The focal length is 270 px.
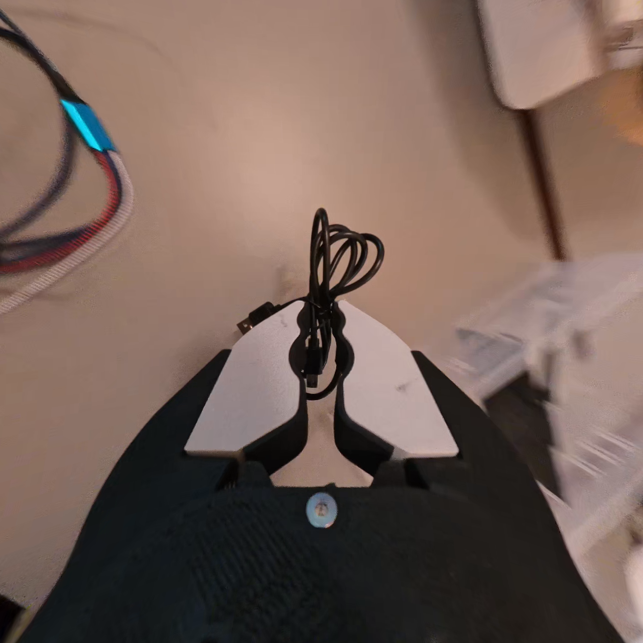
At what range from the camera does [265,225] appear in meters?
0.212

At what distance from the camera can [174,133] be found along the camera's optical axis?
184mm

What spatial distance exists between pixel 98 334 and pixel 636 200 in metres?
0.563

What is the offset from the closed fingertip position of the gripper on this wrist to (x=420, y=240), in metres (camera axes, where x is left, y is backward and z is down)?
(-0.092, -0.106, -0.067)

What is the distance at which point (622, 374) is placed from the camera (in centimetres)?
37.5

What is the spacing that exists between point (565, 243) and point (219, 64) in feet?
1.214

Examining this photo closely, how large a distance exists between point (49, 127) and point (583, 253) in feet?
1.611

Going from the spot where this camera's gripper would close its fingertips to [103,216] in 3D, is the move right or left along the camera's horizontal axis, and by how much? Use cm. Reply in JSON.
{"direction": "left", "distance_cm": 14.8}

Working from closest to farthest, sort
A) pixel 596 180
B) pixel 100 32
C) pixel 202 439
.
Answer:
pixel 202 439
pixel 100 32
pixel 596 180

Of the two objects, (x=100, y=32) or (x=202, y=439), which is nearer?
(x=202, y=439)

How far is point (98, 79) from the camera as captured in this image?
168mm

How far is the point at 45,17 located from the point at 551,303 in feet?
1.264

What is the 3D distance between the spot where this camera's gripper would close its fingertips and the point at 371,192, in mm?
139

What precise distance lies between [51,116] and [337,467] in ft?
1.145

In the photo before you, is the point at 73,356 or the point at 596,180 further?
the point at 596,180

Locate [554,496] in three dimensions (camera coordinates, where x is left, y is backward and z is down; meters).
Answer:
(-0.228, -0.264, 0.171)

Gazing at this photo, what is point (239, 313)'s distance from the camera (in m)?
0.220

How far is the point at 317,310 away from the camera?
148 mm

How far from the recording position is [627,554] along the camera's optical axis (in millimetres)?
460

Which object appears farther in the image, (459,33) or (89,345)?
(459,33)

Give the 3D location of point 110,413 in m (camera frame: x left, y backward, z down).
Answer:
(0.163, -0.208, 0.071)

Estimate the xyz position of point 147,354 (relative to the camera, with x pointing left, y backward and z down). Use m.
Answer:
(0.134, -0.207, 0.026)

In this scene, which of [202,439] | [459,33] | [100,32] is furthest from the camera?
[459,33]

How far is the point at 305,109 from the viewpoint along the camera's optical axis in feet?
0.665

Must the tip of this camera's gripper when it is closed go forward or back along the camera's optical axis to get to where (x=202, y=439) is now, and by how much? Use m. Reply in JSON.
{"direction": "back", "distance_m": 0.078}

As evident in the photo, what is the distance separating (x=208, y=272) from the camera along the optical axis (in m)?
0.208

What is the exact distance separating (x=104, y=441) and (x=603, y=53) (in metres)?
0.415
